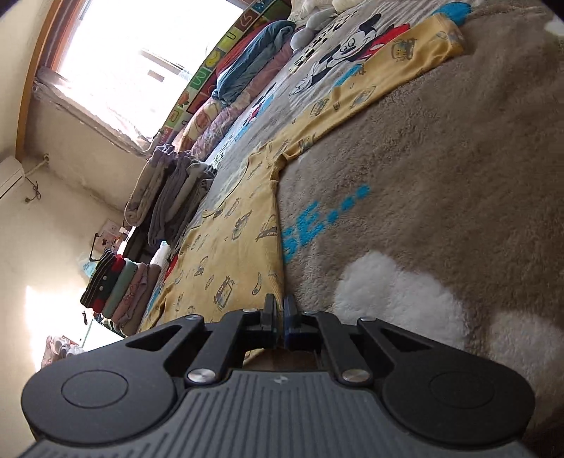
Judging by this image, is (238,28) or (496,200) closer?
(496,200)

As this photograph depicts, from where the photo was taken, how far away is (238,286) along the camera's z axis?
0.723 ft

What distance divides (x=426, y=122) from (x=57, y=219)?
2.70 meters

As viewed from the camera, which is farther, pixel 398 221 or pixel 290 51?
pixel 290 51

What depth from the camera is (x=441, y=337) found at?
0.08 m

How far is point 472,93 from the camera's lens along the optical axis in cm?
10.2

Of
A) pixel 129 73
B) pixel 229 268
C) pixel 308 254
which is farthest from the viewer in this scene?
pixel 129 73

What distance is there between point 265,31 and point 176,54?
0.89m

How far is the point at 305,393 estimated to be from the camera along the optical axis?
0.05 meters

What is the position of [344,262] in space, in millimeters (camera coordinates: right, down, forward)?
(35, 13, 140)

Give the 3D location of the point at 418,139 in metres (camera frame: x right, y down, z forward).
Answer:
(0.080, -0.056, 0.128)

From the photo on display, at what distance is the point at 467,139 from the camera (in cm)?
9.8

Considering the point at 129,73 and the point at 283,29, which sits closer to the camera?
the point at 283,29

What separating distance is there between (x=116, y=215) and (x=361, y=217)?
274.3cm

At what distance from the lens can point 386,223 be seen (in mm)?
126

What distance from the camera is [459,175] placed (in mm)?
96

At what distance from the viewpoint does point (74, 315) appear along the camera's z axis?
148.0 cm

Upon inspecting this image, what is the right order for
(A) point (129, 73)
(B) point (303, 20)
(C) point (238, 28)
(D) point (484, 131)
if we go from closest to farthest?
1. (D) point (484, 131)
2. (B) point (303, 20)
3. (C) point (238, 28)
4. (A) point (129, 73)

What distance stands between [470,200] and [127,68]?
2290 mm

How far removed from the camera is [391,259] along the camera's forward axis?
0.11 metres

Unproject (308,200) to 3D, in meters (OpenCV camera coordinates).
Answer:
(0.022, -0.028, 0.200)

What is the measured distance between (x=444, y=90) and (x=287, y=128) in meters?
0.27

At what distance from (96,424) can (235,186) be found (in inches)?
16.31
